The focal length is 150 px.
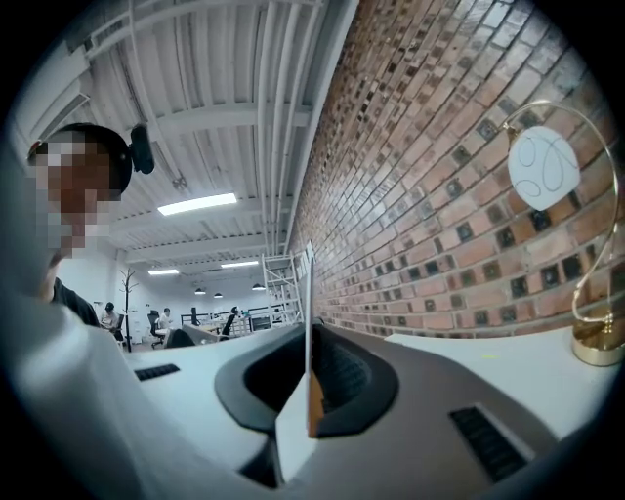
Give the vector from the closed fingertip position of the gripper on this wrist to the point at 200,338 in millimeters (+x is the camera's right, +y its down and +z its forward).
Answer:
(-162, 87, 64)

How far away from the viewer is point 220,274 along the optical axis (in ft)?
14.03

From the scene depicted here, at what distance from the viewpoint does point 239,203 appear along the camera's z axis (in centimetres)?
264.5

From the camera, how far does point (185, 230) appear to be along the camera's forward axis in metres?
3.02

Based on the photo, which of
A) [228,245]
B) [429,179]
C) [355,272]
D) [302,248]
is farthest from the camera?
[228,245]

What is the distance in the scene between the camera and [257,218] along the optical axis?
337.5 cm

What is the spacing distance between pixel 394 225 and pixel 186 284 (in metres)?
5.80

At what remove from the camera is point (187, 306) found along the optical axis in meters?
3.79

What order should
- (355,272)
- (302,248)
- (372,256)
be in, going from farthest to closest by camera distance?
(302,248), (355,272), (372,256)

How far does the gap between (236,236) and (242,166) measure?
94.46 inches

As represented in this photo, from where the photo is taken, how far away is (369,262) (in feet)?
2.41

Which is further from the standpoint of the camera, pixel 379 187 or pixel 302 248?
pixel 302 248

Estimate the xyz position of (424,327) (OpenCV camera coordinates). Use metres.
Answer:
(0.415, 0.299, 0.424)

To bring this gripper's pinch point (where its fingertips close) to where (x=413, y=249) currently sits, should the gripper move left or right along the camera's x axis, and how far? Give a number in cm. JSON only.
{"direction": "right", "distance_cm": 37.8}

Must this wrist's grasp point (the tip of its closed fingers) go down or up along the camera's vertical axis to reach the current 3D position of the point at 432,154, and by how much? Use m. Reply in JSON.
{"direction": "up", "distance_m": 0.341}

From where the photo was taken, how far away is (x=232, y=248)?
12.579 feet

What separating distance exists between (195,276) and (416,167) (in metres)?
5.71

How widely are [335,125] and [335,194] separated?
50.6 centimetres

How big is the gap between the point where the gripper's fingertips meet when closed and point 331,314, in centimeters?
135.8

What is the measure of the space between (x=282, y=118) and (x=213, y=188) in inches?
71.52

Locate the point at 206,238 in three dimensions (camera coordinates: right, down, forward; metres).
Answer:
(-2.964, -0.218, 3.639)

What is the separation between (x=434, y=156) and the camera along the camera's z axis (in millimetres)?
336

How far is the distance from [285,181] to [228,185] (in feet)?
3.36

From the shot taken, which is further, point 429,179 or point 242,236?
point 242,236

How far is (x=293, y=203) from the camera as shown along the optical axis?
249.5cm

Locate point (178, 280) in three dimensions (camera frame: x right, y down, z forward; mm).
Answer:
(-4491, 1155, 3887)

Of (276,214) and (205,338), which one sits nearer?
(205,338)
